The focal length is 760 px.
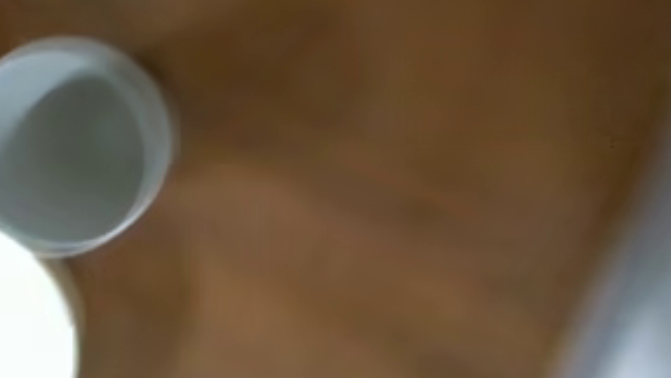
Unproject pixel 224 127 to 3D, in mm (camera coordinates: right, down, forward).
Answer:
(-53, -30, 364)

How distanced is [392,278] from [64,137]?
17.1 cm

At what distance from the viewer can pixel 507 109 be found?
1.194ft

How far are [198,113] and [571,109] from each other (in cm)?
17.9

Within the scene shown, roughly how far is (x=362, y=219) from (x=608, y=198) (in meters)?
0.12

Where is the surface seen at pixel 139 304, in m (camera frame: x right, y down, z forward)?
(-0.096, 0.056, 0.376)

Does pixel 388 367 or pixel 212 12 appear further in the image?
pixel 388 367

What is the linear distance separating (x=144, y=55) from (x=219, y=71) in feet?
0.12

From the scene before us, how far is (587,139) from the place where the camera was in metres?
0.37

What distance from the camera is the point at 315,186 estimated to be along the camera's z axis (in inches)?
14.50

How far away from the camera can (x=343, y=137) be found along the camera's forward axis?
36.5cm

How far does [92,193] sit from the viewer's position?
353 millimetres

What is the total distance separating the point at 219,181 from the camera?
0.37 meters

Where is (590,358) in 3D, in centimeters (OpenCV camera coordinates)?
(12.5, 8.3, 38.1)

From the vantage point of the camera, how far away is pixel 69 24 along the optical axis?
0.36 metres

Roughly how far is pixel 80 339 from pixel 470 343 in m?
0.19

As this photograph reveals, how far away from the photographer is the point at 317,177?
368mm

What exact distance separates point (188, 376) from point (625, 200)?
0.753ft

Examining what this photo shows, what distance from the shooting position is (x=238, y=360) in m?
0.38
